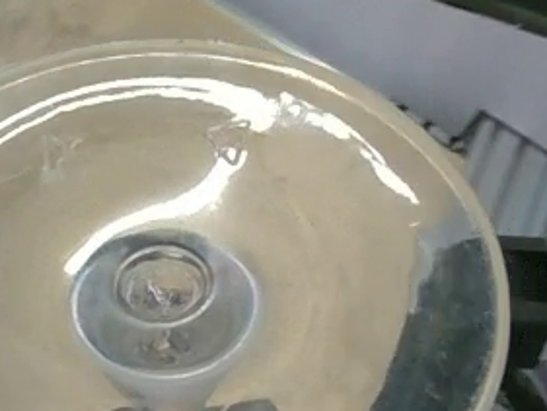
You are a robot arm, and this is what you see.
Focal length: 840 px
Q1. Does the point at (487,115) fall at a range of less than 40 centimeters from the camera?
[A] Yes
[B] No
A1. B

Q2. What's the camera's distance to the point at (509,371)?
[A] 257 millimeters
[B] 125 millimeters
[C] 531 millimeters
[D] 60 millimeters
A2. C

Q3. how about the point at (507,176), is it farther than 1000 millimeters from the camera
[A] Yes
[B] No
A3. B

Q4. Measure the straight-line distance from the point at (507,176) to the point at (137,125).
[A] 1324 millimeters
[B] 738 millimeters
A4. B

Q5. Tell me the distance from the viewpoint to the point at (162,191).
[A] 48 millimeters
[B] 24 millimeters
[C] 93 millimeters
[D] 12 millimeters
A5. C

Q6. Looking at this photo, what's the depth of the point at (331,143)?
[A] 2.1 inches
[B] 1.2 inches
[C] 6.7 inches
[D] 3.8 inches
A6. D

